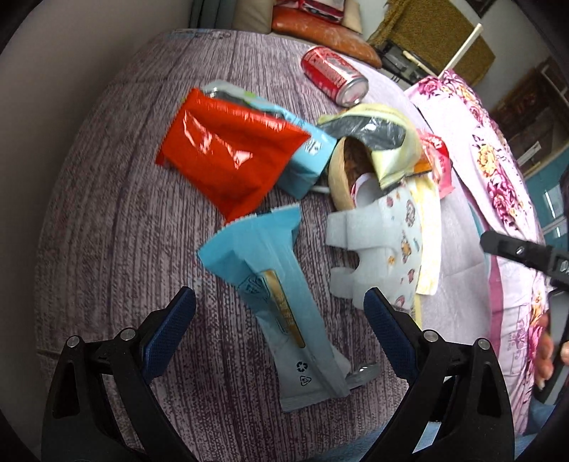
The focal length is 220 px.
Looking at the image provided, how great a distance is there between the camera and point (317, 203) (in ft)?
0.58

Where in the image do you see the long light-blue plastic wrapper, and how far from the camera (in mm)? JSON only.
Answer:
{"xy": [274, 302], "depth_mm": 103}

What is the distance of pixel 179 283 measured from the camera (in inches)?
4.93

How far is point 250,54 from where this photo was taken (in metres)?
0.25

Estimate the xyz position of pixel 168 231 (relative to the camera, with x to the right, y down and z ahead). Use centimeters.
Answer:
(-7.5, 0.0, 13.5)

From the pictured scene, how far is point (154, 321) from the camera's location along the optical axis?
0.08 meters

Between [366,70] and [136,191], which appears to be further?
[366,70]

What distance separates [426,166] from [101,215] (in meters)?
0.29

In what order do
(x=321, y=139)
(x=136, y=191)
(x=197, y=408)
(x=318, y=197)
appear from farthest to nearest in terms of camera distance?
(x=318, y=197), (x=321, y=139), (x=136, y=191), (x=197, y=408)

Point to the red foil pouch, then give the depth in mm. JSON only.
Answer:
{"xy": [228, 156], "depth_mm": 112}

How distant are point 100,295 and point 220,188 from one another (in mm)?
108

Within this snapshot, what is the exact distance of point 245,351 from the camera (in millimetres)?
121

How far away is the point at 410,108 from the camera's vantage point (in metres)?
0.36

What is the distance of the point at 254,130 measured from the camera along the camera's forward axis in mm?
106

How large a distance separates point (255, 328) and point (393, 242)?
0.10 m

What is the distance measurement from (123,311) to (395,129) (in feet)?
0.74

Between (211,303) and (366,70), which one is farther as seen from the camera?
(366,70)

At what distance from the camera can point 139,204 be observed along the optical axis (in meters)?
0.13

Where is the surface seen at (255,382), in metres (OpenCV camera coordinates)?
(-0.015, 0.096, 0.115)
